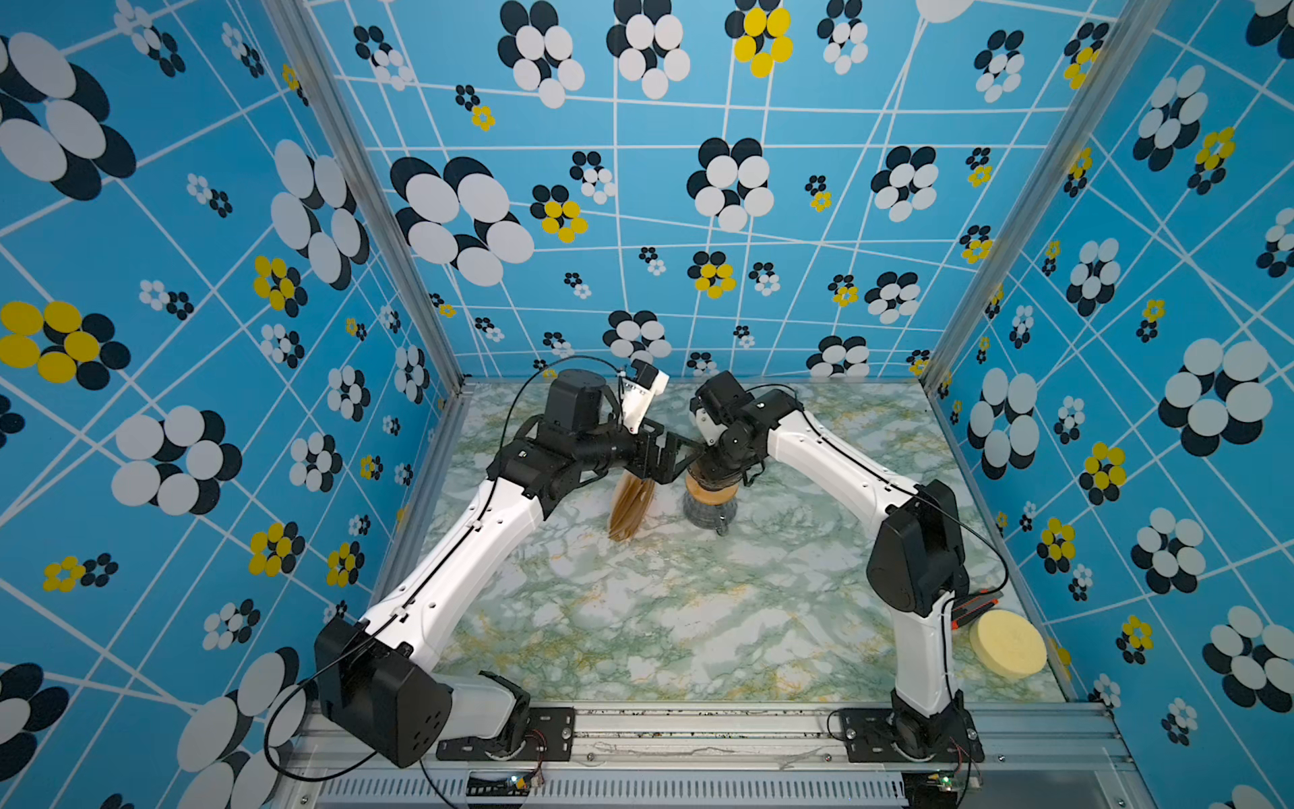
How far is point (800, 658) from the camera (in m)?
0.825
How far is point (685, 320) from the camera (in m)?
1.149
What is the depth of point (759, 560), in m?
0.936
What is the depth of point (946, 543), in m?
0.532
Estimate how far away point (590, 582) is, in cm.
91.1
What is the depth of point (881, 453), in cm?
109.4
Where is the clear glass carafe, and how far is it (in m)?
(719, 517), 0.901 m
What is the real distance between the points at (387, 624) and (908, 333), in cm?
117.0
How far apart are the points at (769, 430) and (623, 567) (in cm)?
44.6
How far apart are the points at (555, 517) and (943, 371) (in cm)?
97.2
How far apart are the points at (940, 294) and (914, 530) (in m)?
0.780
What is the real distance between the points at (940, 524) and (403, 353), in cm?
103.3
